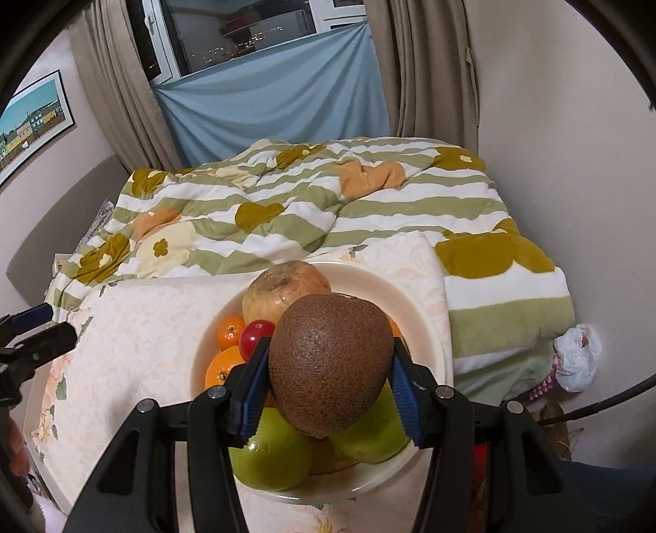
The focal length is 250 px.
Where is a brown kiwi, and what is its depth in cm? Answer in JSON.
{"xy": [331, 348], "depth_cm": 8.5}
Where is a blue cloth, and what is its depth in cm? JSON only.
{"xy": [315, 87], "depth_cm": 104.1}
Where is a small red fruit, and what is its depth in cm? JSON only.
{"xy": [256, 330], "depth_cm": 14.3}
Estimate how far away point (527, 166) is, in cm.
56.0
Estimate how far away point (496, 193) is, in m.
0.578
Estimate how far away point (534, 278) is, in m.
0.292
